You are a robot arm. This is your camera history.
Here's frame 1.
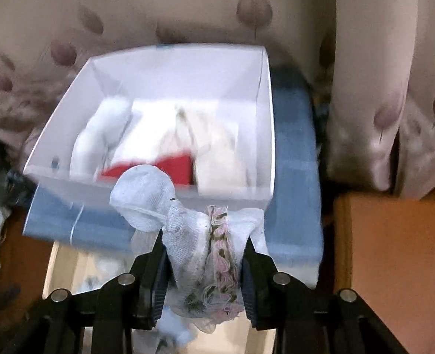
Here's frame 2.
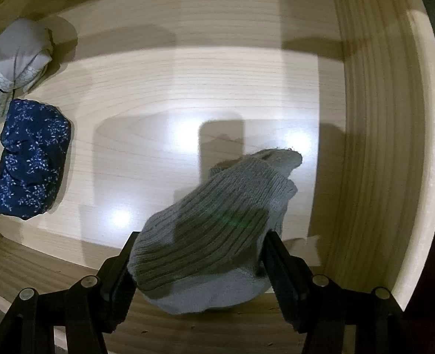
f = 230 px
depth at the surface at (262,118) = 11.5 cm.
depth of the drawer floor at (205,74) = 11.3 cm.
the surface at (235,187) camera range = 10.0 cm.
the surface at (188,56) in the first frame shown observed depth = 28.9 cm.
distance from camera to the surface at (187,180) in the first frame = 24.0 cm.
